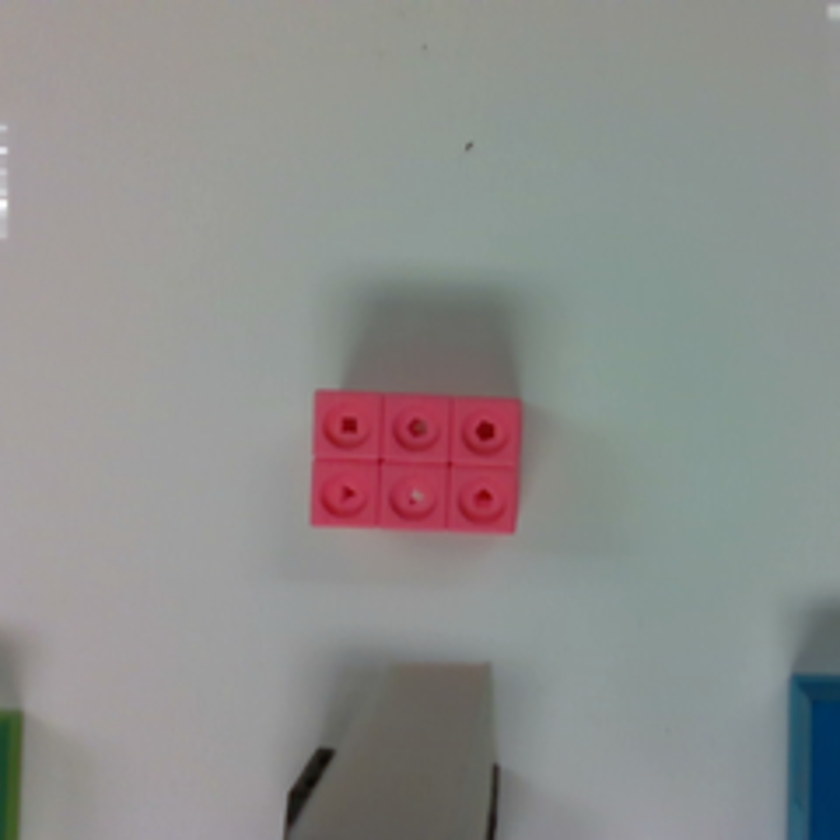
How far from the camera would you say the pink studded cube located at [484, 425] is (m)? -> 0.308 m.
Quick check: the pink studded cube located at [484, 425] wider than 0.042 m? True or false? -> False.
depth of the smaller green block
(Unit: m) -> 0.327 m.
